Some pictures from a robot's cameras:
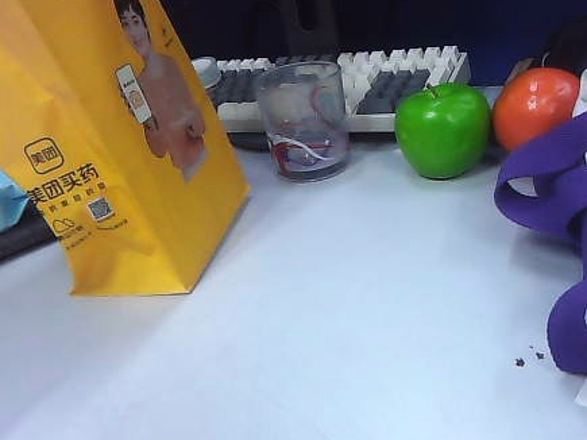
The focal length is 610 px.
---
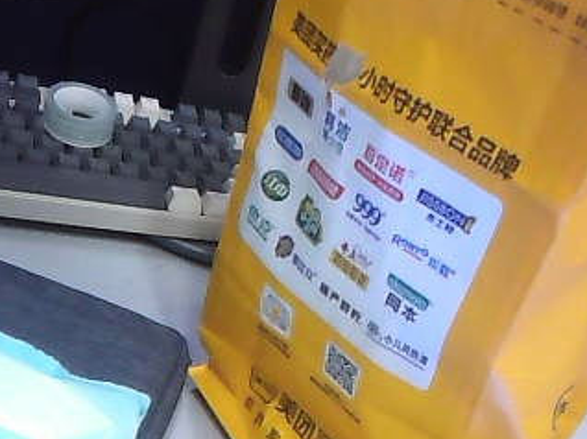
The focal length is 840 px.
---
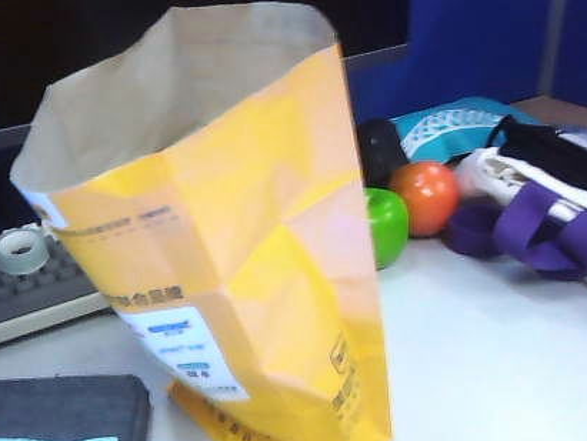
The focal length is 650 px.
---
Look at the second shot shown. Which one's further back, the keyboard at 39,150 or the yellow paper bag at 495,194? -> The keyboard.
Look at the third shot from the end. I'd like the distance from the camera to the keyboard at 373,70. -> 647 millimeters.
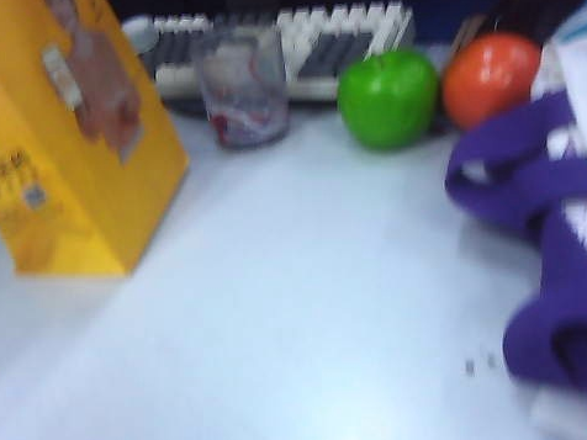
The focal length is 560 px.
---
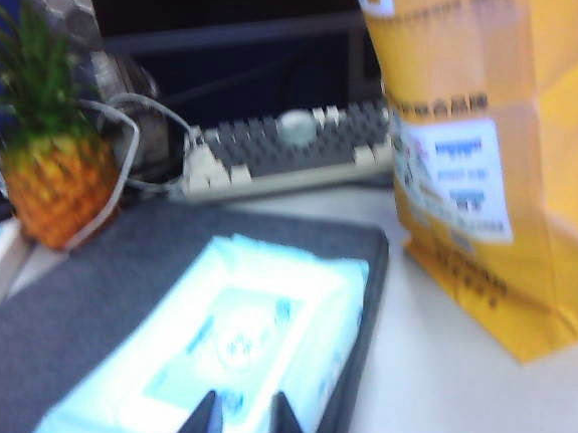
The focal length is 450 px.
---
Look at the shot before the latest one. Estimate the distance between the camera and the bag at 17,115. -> 308 millimeters.
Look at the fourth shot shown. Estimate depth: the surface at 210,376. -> 301 millimeters.
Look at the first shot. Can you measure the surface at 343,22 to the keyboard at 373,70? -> 116 millimeters.
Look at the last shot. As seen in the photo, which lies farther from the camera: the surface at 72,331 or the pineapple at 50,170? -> The pineapple at 50,170.
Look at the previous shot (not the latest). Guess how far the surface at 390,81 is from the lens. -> 429 millimeters.
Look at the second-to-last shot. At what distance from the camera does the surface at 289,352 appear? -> 307 millimeters.
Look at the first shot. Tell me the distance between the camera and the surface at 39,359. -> 400 millimeters.
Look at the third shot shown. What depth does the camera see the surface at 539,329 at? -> 553 millimeters.
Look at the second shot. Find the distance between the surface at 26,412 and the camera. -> 292 millimeters.
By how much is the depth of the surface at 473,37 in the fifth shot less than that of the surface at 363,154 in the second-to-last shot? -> 279 millimeters.
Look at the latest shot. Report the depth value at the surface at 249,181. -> 509 millimeters.
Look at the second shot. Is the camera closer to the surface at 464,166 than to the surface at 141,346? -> Yep.
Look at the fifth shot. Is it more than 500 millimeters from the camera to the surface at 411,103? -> Nope.
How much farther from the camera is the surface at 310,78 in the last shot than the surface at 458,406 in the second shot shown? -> 336 millimeters.
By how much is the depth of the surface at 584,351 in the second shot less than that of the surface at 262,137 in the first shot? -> 347 millimeters.
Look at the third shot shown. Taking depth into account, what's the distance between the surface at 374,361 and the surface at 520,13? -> 716 millimeters.
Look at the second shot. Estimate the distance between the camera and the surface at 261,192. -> 357 millimeters.
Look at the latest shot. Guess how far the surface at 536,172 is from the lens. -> 224 millimeters.
